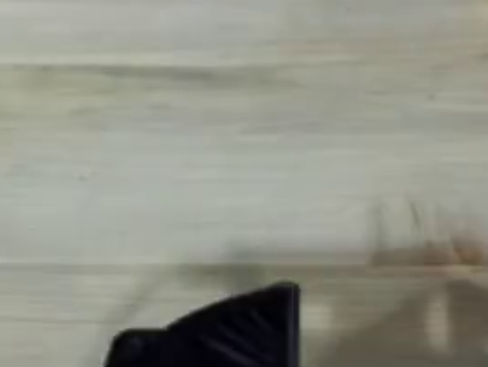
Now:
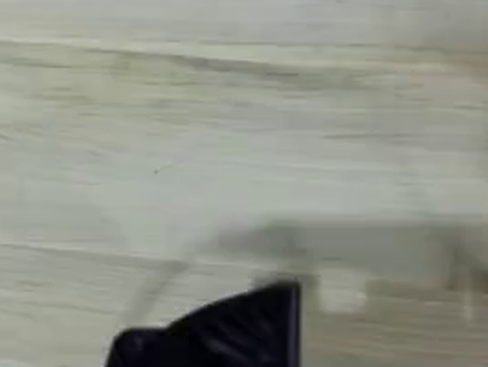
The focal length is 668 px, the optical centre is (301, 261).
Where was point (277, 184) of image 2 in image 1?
[203, 180]
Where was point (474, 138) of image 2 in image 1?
[386, 121]
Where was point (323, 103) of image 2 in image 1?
[240, 99]
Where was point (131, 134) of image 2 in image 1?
[54, 145]
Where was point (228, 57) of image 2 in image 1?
[144, 63]
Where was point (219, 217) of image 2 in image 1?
[148, 217]
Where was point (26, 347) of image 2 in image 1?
out of view
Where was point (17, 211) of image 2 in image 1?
out of view
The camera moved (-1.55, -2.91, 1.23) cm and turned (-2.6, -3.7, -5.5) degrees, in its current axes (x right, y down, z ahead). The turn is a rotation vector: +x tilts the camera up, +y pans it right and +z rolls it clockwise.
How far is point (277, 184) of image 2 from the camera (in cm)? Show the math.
Same point in image 1: (203, 180)
Lens distortion: small
Corrected for the turn = (203, 180) rotated by (2.6, 3.7, 5.5) degrees = (256, 143)
Disparity in y = 143 - 184 = -41 px
Pixels from centre = 143 - 261 = -118 px
Depth = (focal length * move down - pixels from centre * move ahead) / disparity = (668 * (-2.91) - (-118) * 1.23) / (-41) = (-1943.88 - (-145.14)) / (-41) = -1798.74 / (-41) = 43.9 cm
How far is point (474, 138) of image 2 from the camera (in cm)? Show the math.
Same point in image 1: (386, 121)
Lens distortion: small
Corrected for the turn = (386, 121) rotated by (2.6, 3.7, 5.5) degrees = (446, 98)
Disparity in y = 98 - 138 = -40 px
Pixels from centre = 98 - 261 = -163 px
Depth = (focal length * move down - pixels from centre * move ahead) / disparity = (668 * (-2.91) - (-163) * 1.23) / (-40) = (-1943.88 - (-200.49)) / (-40) = -1743.39 / (-40) = 43.6 cm
